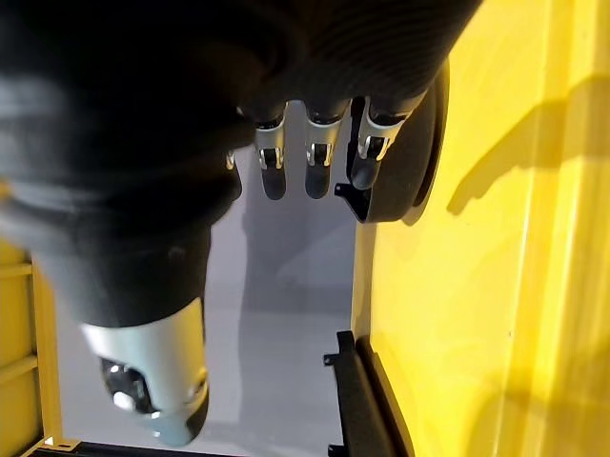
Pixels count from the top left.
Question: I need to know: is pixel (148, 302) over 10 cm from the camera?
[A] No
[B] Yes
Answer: A

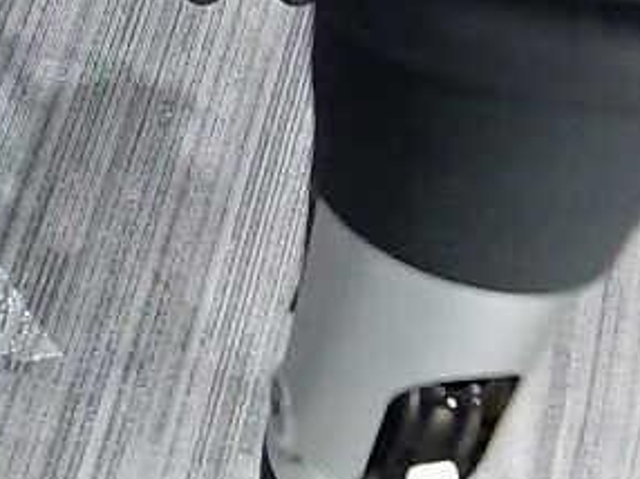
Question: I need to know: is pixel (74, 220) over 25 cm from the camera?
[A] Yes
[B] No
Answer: A

